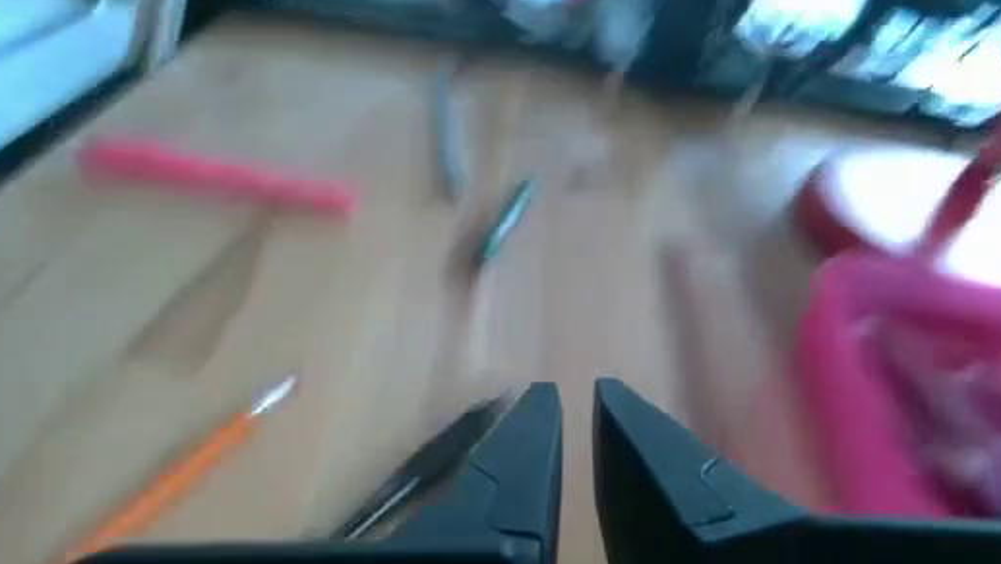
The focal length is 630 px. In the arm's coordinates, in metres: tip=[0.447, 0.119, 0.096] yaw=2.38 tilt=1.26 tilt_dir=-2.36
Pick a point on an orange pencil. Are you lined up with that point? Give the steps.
Orange pencil: pixel (175, 483)
Spot straight below the gripper: below the picture
Gap right in the picture ≈ -0.102 m
Gap up in the picture ≈ 0.038 m
Picture right, in the arm's axes = (cos(yaw), sin(yaw)) = (cos(2.38), sin(2.38)) = (-0.724, 0.690)
Picture up, in the arm's axes = (-sin(yaw), cos(yaw)) = (-0.690, -0.724)
Move = gap right × picture right + gap up × picture up = -0.102 × (-0.724, 0.690) + 0.038 × (-0.690, -0.724) = (0.048, -0.098) m
Goal = tip + move = (0.447, 0.119) + (0.048, -0.098) = (0.495, 0.021) m
Distance to move = √(0.048² + (-0.098)²) = 0.109 m
Lined up (within 0.02 m)? 0.109 ≥ 0.02, so no
